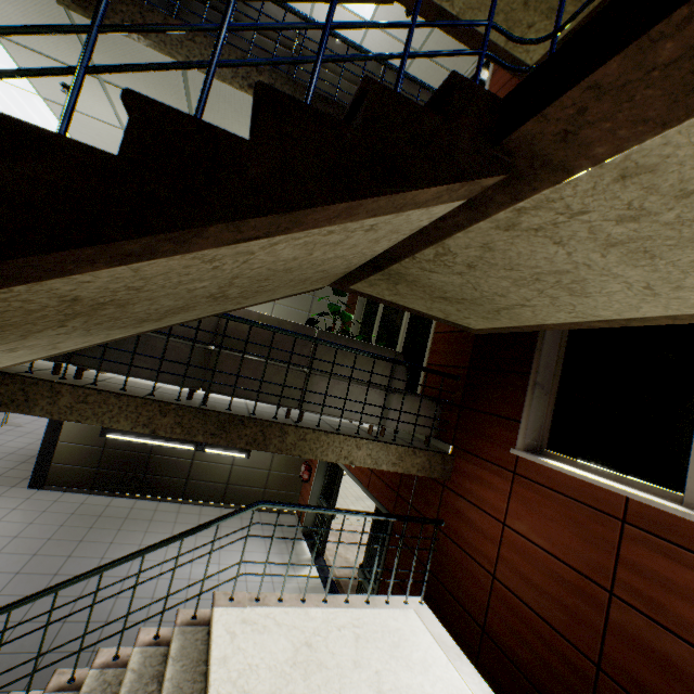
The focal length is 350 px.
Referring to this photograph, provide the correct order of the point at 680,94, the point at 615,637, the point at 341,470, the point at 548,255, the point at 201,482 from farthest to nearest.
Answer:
the point at 201,482, the point at 341,470, the point at 615,637, the point at 548,255, the point at 680,94

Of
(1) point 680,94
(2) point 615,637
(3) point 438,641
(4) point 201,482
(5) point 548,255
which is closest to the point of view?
(1) point 680,94

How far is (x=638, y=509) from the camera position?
2410 millimetres

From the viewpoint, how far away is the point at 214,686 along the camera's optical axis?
8.21 ft

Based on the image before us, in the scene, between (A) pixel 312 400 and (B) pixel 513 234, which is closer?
(B) pixel 513 234

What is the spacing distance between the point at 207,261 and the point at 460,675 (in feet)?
13.4

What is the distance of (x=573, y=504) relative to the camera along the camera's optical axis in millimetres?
2824

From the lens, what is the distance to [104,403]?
3082mm

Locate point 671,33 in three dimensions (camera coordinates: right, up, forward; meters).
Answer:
(0.72, 0.69, 0.77)

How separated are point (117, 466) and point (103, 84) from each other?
7.83m

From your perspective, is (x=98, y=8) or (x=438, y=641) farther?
(x=438, y=641)

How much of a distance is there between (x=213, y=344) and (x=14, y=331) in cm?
205

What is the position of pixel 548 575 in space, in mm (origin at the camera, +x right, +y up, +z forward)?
(1662, -1886, 2867)

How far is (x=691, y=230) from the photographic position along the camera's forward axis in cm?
142

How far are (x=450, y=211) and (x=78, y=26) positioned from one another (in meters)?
1.47

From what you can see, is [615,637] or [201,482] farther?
[201,482]

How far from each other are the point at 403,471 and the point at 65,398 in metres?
3.41

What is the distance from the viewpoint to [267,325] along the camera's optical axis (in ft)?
12.4

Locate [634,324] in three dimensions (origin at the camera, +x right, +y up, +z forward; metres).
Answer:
(2.23, 0.17, 2.69)

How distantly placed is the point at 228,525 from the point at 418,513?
18.5 ft

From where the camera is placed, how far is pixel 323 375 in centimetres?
411

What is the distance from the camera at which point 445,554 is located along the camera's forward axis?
158 inches

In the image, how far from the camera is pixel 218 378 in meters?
3.71
